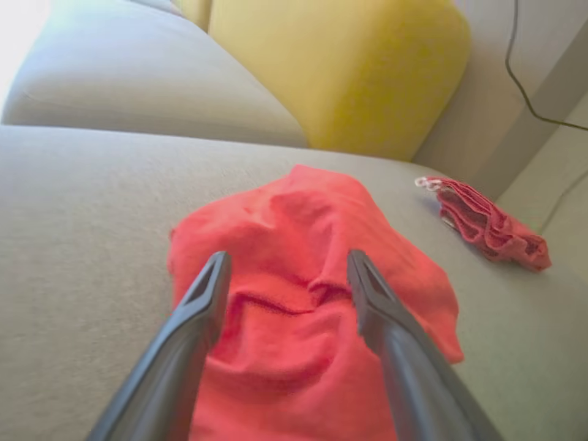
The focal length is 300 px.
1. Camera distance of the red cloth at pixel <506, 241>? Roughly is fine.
Approximately 36 centimetres
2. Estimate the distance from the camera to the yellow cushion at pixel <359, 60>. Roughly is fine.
Approximately 63 centimetres
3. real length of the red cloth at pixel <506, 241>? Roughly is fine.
Approximately 19 centimetres
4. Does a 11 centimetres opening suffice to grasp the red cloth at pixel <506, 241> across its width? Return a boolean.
True
